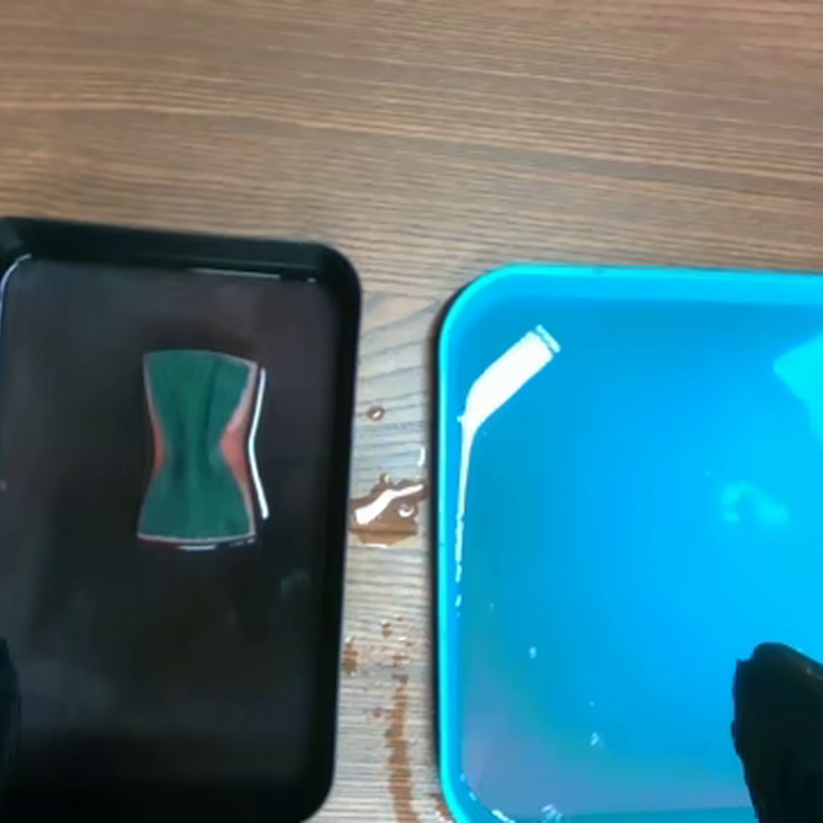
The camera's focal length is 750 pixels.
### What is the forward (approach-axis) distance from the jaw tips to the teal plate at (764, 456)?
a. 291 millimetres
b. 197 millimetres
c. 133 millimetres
a

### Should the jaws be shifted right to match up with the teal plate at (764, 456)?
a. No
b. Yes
b

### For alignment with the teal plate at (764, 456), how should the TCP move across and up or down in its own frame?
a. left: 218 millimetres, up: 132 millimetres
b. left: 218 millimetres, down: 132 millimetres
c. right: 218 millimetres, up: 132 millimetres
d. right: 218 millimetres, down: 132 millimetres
d

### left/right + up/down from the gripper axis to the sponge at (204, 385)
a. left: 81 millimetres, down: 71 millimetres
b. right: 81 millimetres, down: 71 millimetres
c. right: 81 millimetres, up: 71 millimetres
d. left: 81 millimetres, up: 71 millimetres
a

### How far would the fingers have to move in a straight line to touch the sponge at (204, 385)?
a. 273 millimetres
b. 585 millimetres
a

